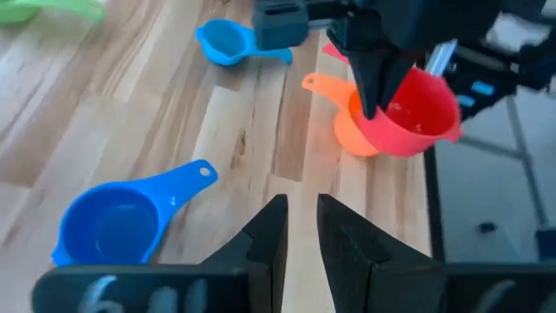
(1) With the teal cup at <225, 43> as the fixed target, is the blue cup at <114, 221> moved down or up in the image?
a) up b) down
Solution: a
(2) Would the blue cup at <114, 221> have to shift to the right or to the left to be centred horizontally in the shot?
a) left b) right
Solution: b
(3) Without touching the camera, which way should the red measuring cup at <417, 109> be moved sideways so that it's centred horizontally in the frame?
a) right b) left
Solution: b
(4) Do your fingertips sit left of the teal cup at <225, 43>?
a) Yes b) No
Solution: b
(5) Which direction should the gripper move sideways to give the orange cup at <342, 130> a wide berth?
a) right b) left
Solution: b
